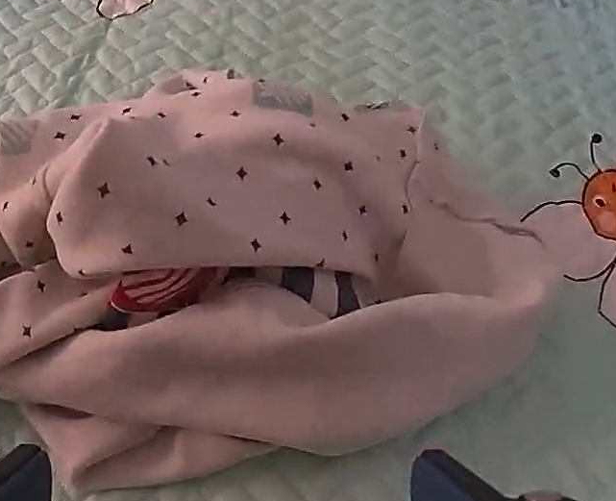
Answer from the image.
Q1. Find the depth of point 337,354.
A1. Around 261 mm.

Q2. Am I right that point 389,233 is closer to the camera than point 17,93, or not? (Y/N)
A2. Y

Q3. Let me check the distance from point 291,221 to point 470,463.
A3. Best guess: 128 mm.

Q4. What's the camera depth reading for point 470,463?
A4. Estimated at 293 mm.

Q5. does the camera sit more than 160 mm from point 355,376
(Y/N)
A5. Y

